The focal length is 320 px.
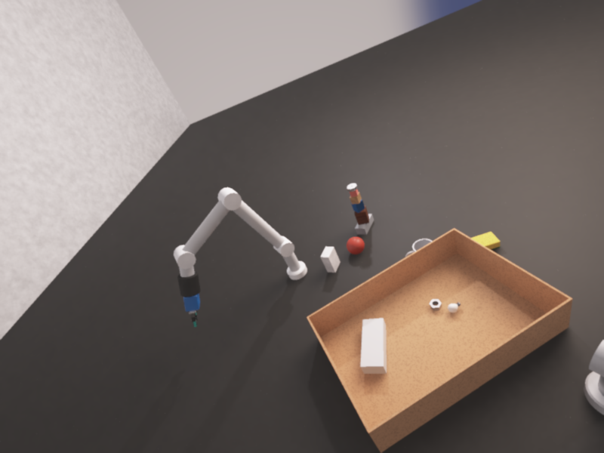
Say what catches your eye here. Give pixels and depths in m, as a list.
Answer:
- block (365, 226): 1.465 m
- box (330, 259): 1.326 m

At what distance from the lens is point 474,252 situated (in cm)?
108.9

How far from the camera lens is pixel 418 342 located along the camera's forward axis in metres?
0.988

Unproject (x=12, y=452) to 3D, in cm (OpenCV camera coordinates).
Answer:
(-113.3, 88.5, 126.6)

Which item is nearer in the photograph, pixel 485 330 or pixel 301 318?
pixel 485 330

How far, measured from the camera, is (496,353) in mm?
790

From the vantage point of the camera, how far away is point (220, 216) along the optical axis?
1157 millimetres

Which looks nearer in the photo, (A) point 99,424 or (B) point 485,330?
(B) point 485,330

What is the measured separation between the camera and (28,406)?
1.440 meters

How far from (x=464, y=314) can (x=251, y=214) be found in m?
0.787

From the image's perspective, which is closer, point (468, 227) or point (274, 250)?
point (468, 227)

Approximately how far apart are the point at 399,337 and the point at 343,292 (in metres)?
0.290

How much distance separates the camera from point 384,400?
2.941 feet

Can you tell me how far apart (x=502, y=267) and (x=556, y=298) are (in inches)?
6.47

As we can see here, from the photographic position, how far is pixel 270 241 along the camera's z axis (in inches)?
51.09

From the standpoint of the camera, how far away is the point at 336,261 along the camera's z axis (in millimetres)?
1370

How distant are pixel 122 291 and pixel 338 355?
1455 millimetres

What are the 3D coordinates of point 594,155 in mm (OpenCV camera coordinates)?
(1196, -292, 1323)
